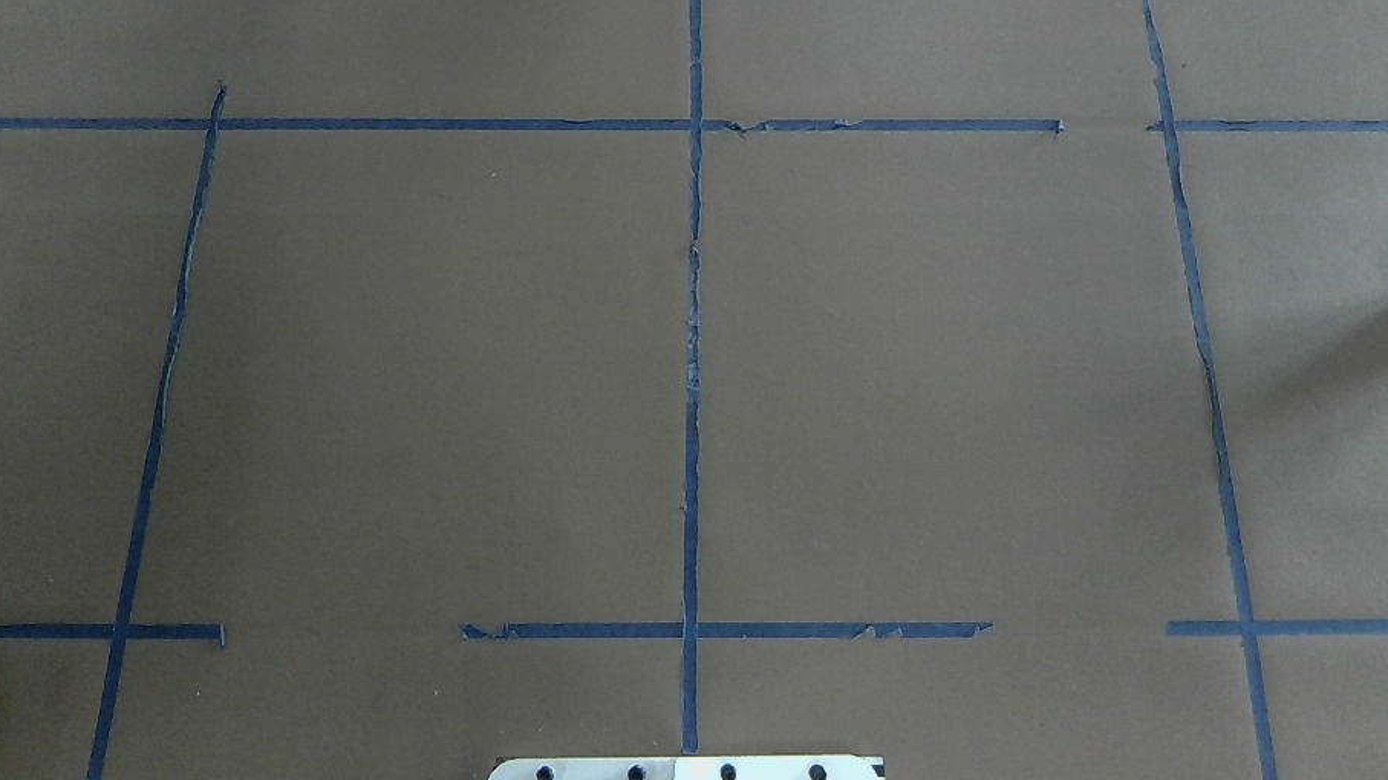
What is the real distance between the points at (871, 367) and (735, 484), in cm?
13.9
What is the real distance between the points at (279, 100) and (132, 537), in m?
0.364
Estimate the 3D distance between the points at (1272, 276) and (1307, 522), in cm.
19.4
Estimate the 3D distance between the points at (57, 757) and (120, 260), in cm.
36.3
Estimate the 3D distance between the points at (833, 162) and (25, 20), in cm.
71.5
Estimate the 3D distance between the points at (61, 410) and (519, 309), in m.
0.351
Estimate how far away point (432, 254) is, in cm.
85.5
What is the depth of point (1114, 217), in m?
0.871
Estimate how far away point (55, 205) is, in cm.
86.5
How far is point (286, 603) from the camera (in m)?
0.762
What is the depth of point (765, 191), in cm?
88.0
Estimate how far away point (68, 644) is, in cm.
74.8
